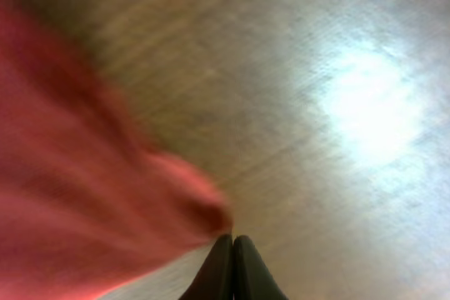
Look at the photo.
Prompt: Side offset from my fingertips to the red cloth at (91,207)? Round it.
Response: Left: 4 cm.

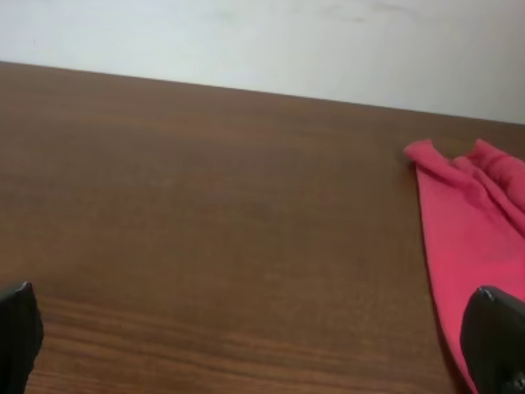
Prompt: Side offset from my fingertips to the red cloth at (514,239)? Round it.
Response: Right: 22 cm.

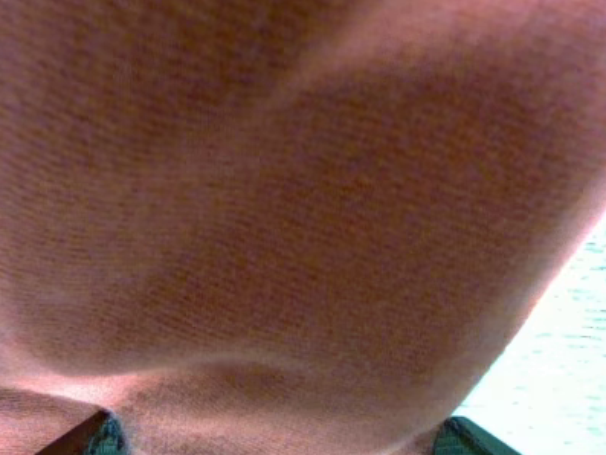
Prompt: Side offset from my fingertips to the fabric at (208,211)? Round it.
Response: Left: 1 cm.

